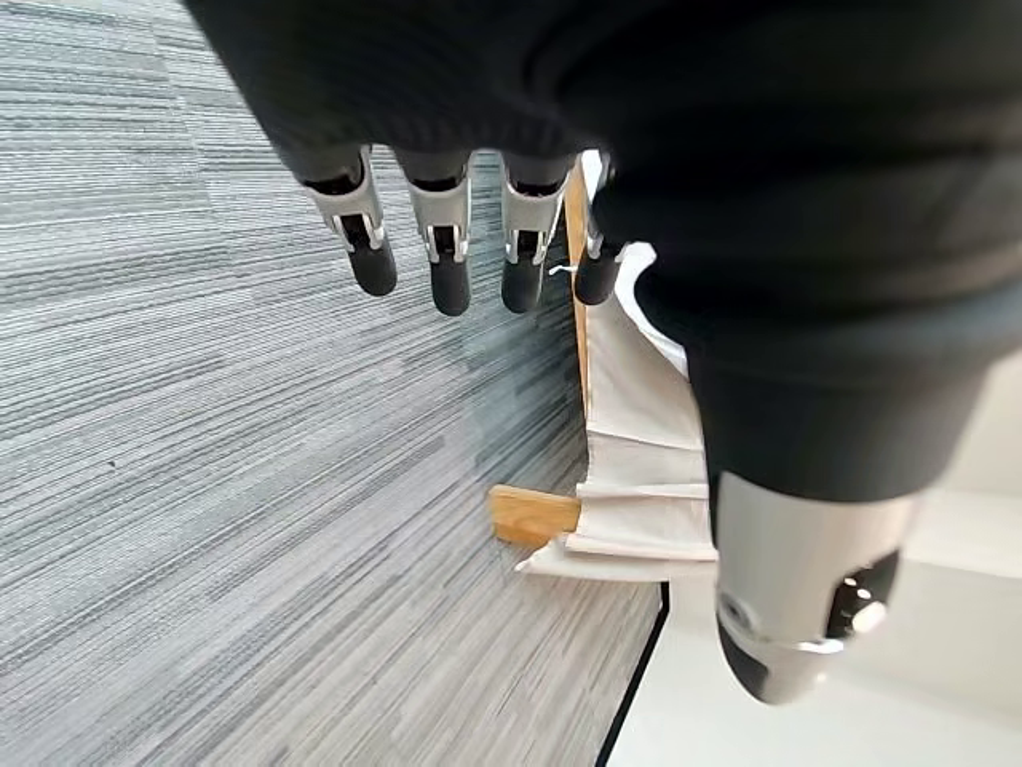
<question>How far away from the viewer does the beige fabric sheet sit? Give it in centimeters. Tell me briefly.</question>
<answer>The beige fabric sheet has a depth from the camera of 92.6 cm.</answer>
